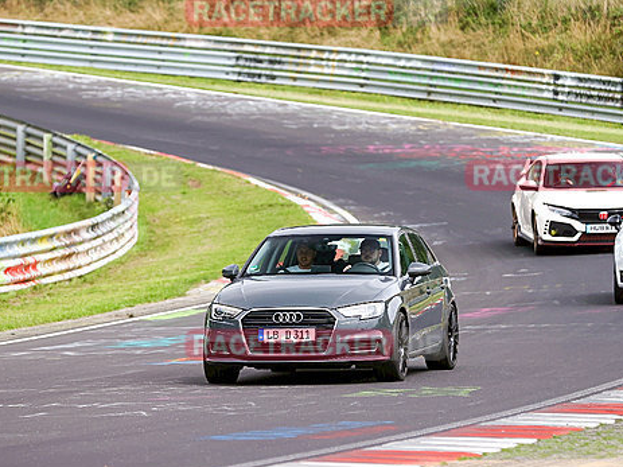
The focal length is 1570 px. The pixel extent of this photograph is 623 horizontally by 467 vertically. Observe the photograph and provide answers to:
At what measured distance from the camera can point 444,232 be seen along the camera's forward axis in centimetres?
2602

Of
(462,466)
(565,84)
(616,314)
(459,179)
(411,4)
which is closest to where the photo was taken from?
(462,466)

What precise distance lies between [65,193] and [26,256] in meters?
8.41

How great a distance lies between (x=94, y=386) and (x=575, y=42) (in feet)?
104

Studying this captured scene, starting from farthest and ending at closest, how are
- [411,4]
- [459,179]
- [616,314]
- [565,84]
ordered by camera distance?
1. [411,4]
2. [565,84]
3. [459,179]
4. [616,314]

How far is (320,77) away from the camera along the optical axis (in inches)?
1693

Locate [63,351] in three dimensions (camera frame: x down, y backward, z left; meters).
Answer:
(1.24, -16.42, 2.59)

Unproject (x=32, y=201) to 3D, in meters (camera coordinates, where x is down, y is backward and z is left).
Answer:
(-0.64, -30.83, 5.47)

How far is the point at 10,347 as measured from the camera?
17069 millimetres

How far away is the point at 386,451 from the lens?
10.0 m

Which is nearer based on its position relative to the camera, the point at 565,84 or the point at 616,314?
the point at 616,314

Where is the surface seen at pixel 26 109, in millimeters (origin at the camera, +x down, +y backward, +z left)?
(-3094, -39177, 7130)

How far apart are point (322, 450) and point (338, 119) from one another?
28.6 meters

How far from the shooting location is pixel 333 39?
46.4 metres

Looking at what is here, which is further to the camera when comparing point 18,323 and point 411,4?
point 411,4

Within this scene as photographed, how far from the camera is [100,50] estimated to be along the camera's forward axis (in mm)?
46075

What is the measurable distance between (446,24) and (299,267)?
32.1 metres

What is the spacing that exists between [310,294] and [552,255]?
37.8 ft

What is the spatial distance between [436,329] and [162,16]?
3526cm

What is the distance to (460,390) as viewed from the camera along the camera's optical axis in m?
13.0

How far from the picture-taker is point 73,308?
808 inches

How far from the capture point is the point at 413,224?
2676 centimetres
